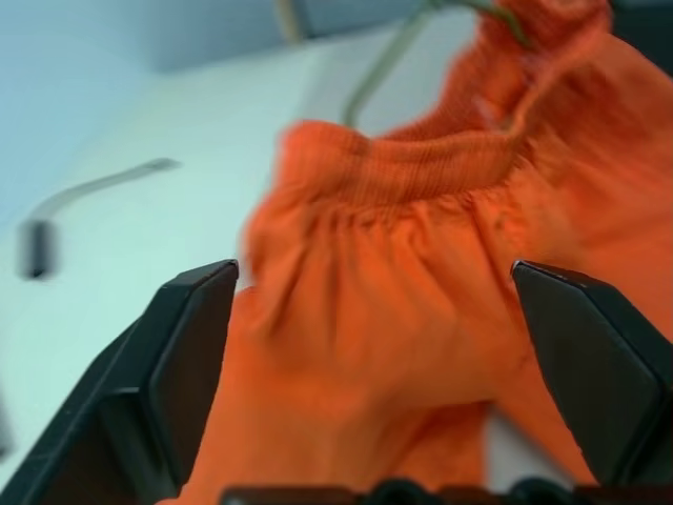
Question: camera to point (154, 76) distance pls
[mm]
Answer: 845 mm

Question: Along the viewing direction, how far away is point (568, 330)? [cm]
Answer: 8.3 cm

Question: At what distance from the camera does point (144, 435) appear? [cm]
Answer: 6.4 cm

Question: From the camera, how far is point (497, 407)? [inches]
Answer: 8.4 in

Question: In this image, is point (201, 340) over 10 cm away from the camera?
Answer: no

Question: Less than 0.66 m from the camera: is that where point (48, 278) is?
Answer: yes

